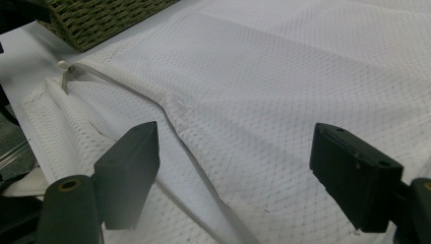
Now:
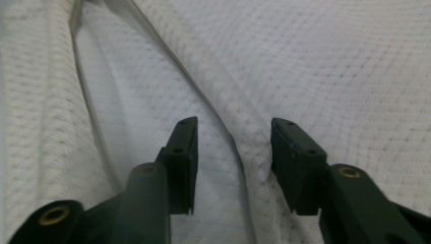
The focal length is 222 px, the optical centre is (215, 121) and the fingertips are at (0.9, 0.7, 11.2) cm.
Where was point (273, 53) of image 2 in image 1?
[172, 70]
